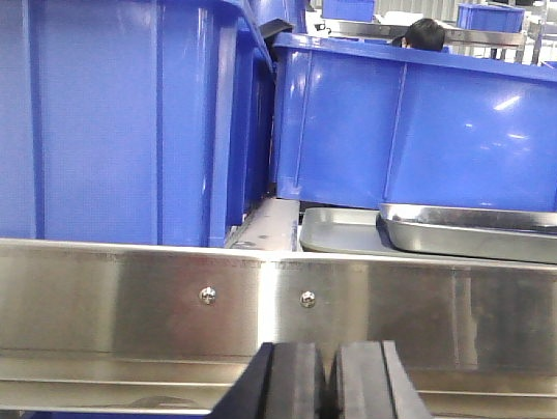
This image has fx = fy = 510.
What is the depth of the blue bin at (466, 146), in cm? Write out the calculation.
Actual span ≈ 15.3 cm
Endpoints: (460, 206), (477, 59)
Apparent span = √((477 - 460)² + (206 - 59)²) = 148 px
Distance from the camera = focal length · actual span / apparent span = 510 · 15.3 / 148 = 52.7 cm
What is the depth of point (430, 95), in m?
0.54
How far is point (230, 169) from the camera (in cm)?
34.5
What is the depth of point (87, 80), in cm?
29.2
